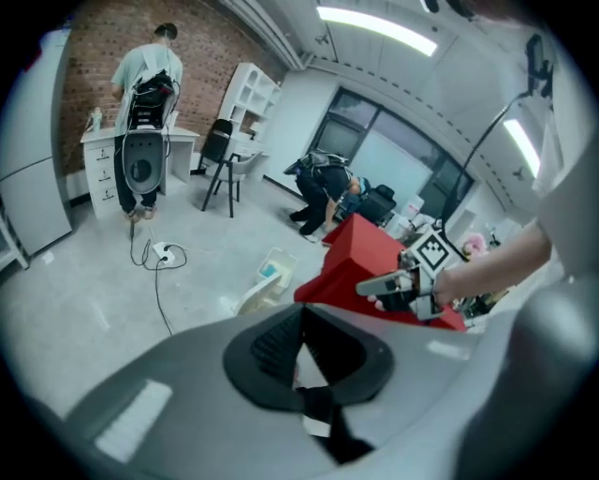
Which has the lower depth value, the spot at pixel (241, 154) or the spot at pixel (305, 288)? Tell me briefly.
Answer:
The spot at pixel (305, 288) is nearer.
Is the spot at pixel (233, 275) farther from the camera than the spot at pixel (195, 118), or is it the other way around? Tell me briefly.
Answer:
The more distant is the spot at pixel (195, 118).
Along the viewing direction, how far away is the spot at pixel (179, 206)? In m, please. No need to be exact. Tell me briefly.
Answer:
The camera is 1.3 m from the spot at pixel (179, 206).
